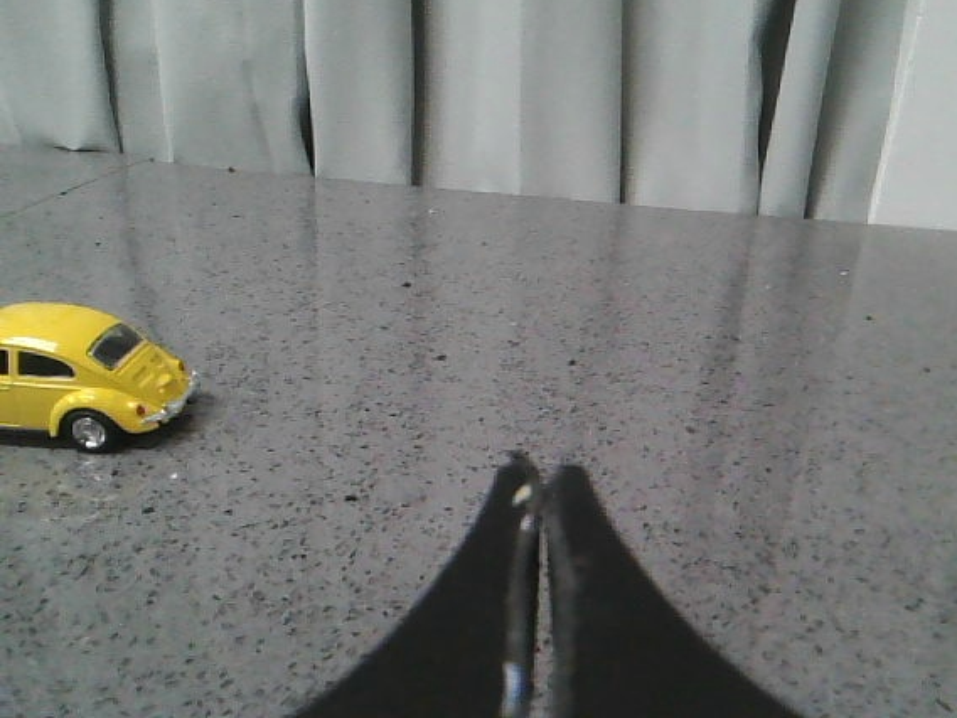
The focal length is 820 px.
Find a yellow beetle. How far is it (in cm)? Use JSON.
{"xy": [85, 380], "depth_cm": 28.9}
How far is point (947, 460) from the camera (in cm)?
32.6
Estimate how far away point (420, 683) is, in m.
0.067
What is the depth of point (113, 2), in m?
0.636
